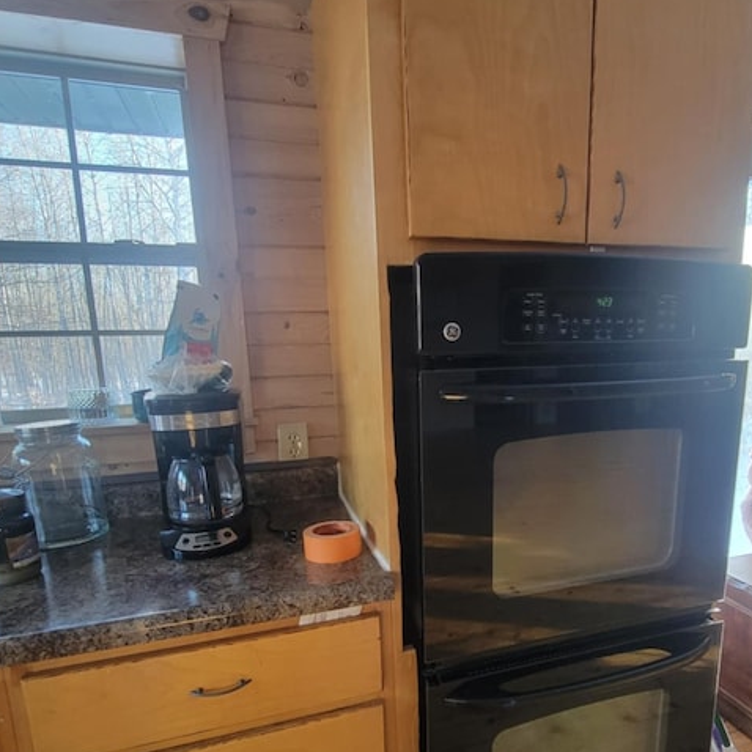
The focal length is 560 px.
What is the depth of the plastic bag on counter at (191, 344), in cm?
125.6
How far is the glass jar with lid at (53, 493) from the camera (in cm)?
125.2
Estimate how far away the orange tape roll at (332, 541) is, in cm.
106.0
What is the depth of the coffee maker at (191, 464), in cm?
110.9
